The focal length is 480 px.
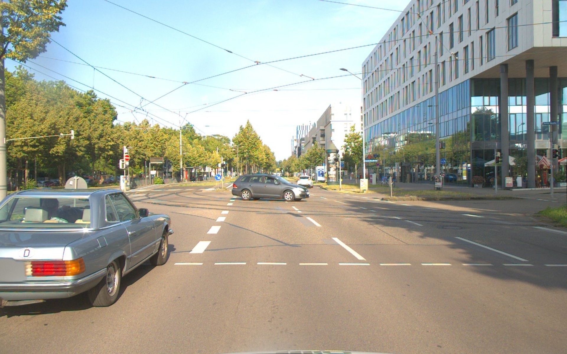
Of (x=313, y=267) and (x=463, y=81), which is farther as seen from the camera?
(x=463, y=81)

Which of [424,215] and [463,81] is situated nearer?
[424,215]

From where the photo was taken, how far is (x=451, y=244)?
33.6ft

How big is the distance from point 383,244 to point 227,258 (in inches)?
135

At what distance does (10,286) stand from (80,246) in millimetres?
649

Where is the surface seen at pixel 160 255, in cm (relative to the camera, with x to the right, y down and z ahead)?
(-207, 126, 774)

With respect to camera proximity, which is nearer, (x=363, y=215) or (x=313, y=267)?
(x=313, y=267)

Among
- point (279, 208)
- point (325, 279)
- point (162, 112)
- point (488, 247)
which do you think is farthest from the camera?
point (162, 112)

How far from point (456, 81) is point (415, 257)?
48.2m

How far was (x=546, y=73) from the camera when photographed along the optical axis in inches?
1860

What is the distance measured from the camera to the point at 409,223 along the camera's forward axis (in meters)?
14.1

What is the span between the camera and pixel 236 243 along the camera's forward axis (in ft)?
33.9

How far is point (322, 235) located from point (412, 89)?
62.7 metres

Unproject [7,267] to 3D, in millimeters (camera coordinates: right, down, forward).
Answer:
(-2553, 812, 4340)

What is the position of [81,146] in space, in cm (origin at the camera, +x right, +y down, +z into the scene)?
(-2785, -362, 6444)

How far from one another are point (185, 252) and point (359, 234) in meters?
4.66

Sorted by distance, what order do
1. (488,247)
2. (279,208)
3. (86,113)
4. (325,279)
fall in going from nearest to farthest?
(325,279)
(488,247)
(279,208)
(86,113)

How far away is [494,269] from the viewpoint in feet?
25.0

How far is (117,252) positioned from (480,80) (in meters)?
50.5

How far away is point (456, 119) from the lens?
5264 cm

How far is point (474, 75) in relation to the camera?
157ft

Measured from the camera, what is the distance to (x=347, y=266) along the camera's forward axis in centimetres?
789

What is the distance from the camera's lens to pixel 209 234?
1184cm
